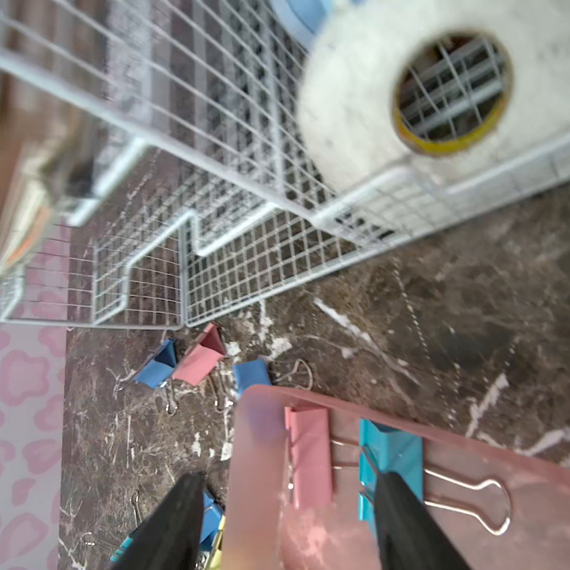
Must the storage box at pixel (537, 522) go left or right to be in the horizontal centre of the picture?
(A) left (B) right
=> A
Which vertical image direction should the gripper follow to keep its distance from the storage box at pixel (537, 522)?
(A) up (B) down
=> A
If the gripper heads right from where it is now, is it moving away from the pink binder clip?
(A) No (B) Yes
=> A
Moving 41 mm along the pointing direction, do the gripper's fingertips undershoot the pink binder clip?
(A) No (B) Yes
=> B
